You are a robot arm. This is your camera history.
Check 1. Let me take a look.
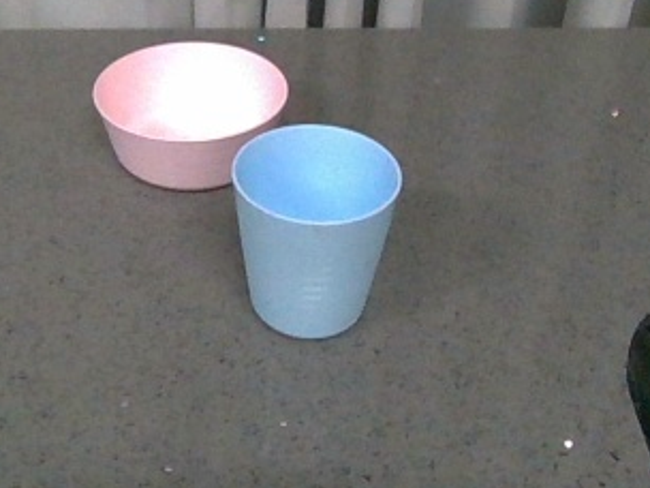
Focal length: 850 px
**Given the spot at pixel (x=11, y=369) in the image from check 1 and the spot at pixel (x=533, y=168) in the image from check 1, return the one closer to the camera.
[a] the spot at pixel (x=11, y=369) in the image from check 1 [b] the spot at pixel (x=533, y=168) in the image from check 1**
a

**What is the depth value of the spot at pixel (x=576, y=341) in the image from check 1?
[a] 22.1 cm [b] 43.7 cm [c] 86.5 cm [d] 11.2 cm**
b

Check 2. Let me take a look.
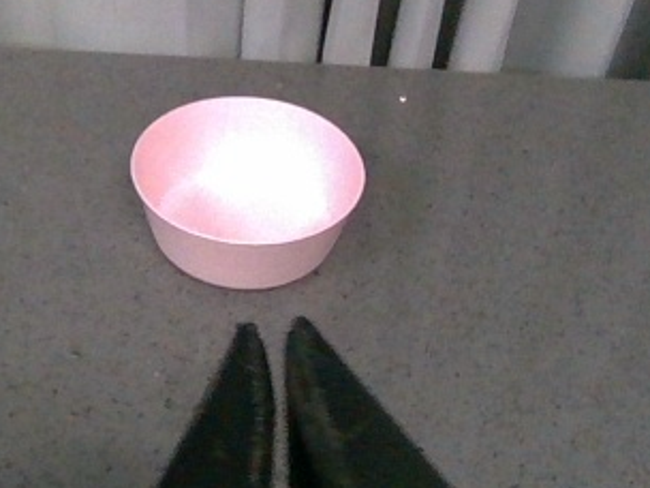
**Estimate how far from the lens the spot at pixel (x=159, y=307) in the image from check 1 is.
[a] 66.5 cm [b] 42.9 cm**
b

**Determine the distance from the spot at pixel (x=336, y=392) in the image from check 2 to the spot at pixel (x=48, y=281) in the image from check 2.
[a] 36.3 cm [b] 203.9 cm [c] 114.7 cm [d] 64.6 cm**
a

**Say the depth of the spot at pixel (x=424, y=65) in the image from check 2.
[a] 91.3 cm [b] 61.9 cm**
b

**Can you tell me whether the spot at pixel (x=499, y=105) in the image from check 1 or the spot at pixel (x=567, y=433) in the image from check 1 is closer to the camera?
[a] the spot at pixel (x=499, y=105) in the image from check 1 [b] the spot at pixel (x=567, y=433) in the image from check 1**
b

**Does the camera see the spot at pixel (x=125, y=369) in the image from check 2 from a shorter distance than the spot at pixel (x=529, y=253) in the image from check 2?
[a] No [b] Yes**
b

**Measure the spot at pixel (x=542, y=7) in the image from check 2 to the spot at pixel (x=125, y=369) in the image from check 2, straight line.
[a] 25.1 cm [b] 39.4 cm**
b

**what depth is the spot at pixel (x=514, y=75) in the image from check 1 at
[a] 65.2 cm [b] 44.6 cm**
a

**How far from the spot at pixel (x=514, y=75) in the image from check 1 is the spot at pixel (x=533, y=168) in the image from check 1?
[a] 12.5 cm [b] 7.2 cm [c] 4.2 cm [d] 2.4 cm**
a

